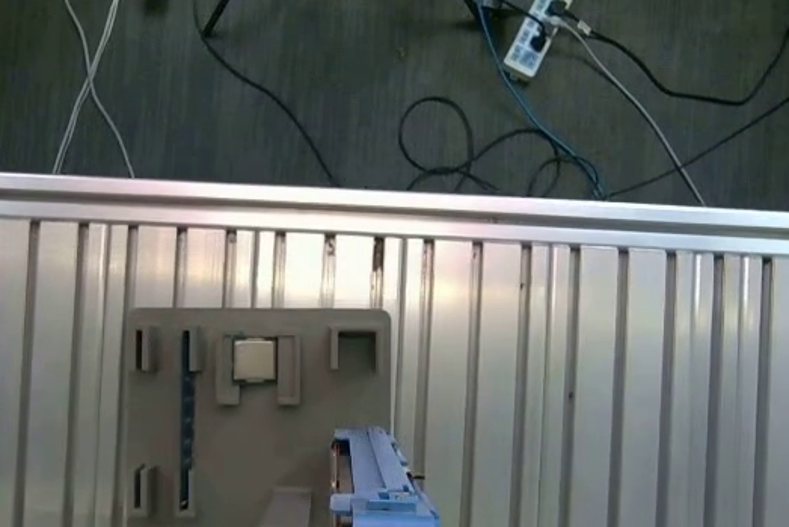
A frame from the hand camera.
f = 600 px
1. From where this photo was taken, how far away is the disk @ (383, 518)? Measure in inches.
5.3
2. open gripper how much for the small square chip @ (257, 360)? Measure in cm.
3.2
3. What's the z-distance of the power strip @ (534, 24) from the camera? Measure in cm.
131.3
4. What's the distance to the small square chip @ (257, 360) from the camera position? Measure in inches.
18.3
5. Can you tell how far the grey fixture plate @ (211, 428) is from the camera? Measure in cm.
47.3
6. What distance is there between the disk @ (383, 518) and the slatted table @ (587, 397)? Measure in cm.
40.0
